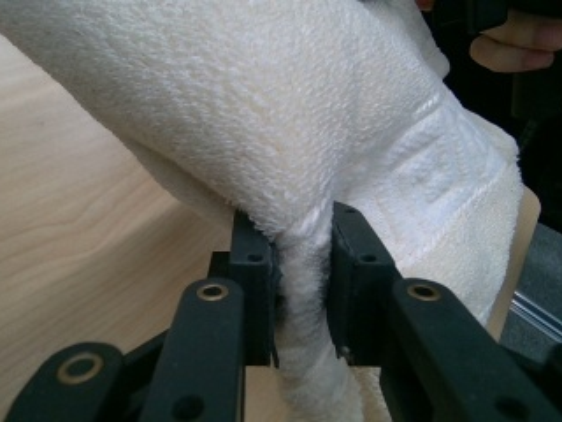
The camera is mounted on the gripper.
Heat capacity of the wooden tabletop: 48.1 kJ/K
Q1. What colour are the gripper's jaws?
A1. Black

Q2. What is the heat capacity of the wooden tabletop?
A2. The wooden tabletop's heat capacity is 48.1 kJ/K.

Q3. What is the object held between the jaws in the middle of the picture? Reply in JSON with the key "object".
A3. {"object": "towel"}

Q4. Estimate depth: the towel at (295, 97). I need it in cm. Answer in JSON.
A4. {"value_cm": 8.8}

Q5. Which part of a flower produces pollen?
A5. The anther

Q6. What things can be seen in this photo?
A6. A towel, a two-jawed gripper, a light wooden surface and part of a person's hand are in view.

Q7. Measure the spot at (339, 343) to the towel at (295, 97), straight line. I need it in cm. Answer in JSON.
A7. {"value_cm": 5.6}

